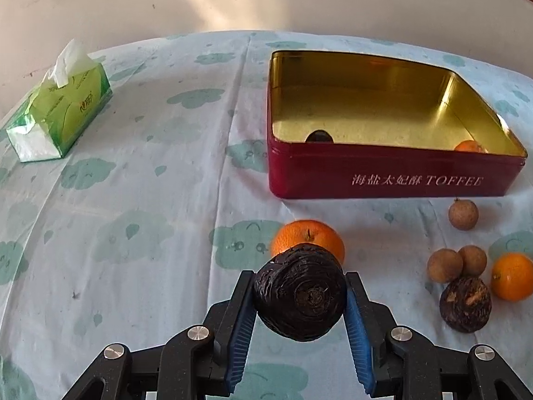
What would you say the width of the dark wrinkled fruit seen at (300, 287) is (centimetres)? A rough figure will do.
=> Around 4 cm across.
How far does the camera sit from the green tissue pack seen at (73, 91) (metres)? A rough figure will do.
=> The camera is 0.24 m from the green tissue pack seen at (73, 91).
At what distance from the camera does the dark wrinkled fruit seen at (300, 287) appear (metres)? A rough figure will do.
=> Its depth is about 0.10 m.
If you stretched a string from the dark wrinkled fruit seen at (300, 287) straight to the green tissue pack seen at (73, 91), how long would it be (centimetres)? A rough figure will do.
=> I get 34 cm.
